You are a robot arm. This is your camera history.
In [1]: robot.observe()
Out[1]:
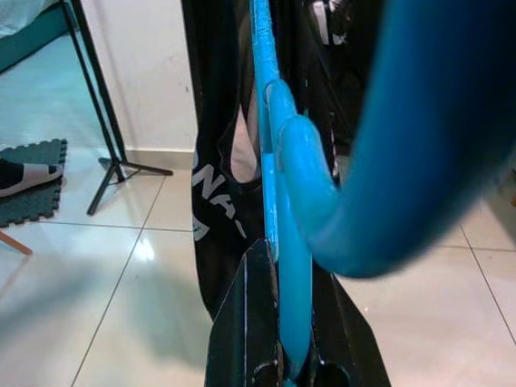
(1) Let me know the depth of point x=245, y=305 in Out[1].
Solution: 7.2 centimeters
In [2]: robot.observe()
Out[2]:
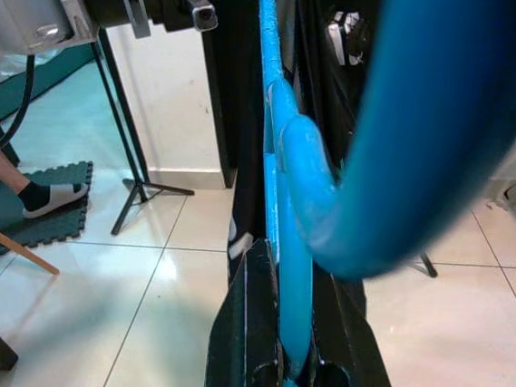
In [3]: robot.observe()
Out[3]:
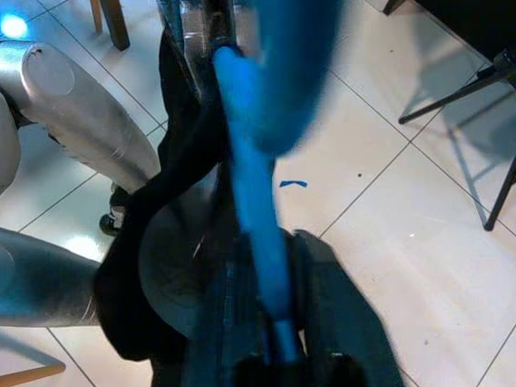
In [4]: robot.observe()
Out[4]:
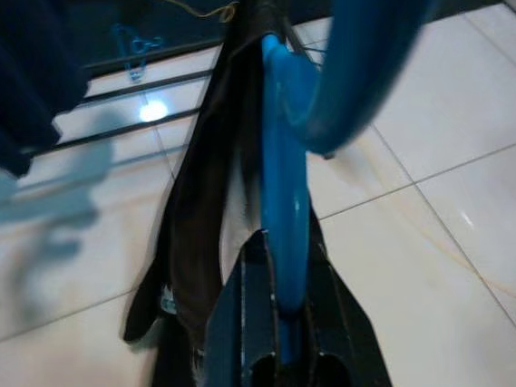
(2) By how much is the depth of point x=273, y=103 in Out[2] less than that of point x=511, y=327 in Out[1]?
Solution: 85.9 centimeters
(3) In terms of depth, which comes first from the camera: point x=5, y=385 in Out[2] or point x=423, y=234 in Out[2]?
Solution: Point x=423, y=234 in Out[2]
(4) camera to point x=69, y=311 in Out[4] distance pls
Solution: 74.2 centimeters
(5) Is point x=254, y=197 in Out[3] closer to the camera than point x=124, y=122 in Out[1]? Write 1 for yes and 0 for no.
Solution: 1
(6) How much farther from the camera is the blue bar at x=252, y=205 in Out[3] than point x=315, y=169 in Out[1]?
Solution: 2.0 centimeters
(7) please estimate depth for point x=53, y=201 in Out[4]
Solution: 82.7 centimeters
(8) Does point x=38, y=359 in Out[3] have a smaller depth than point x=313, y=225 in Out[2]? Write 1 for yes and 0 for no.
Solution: 0
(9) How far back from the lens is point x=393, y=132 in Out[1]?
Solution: 5.7 centimeters
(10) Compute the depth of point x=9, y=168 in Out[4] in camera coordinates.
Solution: 59.2 centimeters
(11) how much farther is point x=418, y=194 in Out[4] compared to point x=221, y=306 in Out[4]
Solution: 88.1 centimeters
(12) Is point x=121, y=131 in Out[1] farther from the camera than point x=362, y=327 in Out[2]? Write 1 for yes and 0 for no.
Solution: 1
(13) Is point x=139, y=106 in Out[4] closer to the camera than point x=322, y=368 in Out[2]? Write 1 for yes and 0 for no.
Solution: 0
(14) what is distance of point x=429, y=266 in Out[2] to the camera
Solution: 107.1 centimeters
